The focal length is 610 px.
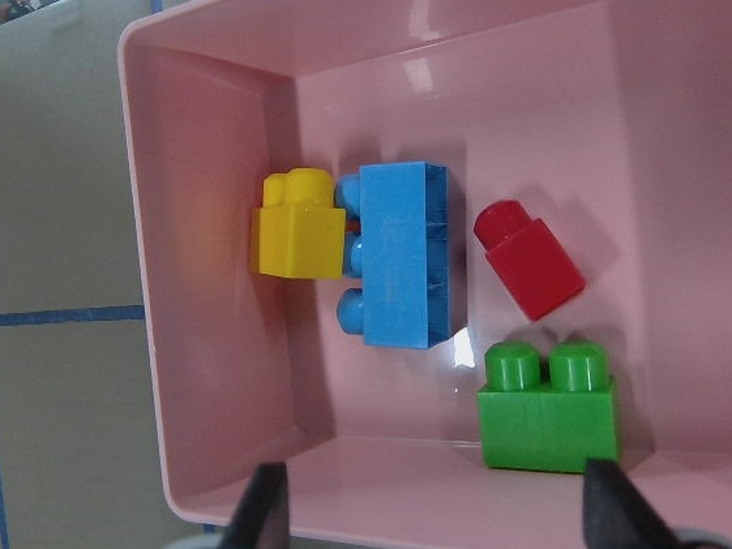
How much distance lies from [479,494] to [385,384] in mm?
98

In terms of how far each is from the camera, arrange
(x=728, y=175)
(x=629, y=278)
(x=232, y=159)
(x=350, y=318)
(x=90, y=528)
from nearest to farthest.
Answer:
1. (x=728, y=175)
2. (x=629, y=278)
3. (x=350, y=318)
4. (x=232, y=159)
5. (x=90, y=528)

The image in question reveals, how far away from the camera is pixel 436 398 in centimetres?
34.2

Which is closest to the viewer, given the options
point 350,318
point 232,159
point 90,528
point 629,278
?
point 629,278

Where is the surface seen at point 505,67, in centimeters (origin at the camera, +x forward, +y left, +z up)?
(30.9, -7.2, 10.7)

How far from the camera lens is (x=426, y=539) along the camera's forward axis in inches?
9.61

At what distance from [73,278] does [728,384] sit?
44.6 centimetres

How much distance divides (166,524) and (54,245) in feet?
0.76

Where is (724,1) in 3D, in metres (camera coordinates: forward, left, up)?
(0.262, -0.160, 0.122)

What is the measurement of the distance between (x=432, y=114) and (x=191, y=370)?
7.39 inches

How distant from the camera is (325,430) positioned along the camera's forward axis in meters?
0.38

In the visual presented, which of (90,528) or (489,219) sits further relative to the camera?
(90,528)

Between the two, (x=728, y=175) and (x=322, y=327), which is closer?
(x=728, y=175)

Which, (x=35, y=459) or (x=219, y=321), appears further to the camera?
(x=35, y=459)

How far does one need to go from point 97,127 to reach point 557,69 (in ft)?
1.09

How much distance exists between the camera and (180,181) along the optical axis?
322 mm

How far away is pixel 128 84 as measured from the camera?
0.30 metres

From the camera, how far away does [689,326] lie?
280mm

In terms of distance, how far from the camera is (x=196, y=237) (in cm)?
32.9

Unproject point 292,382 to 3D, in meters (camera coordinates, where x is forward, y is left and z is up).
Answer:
(0.384, 0.046, -0.068)

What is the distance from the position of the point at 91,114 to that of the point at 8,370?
235 mm

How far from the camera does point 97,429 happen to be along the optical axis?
479mm

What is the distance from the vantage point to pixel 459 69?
1.051 ft
